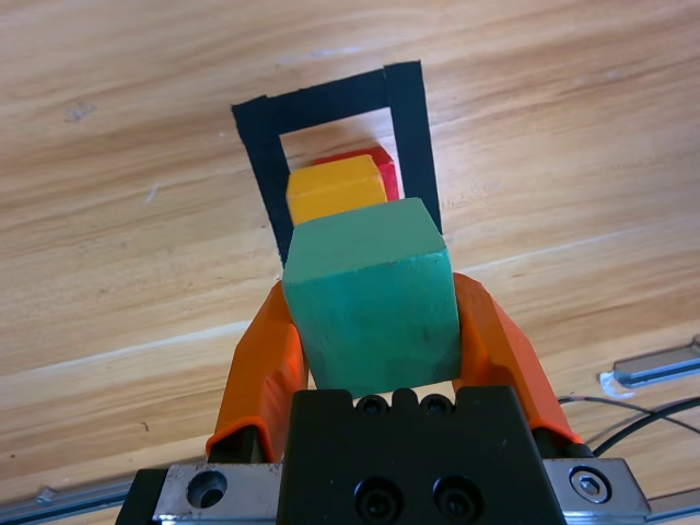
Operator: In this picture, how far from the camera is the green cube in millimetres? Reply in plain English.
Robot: It's 109mm away.
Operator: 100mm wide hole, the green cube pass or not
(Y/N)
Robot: Y
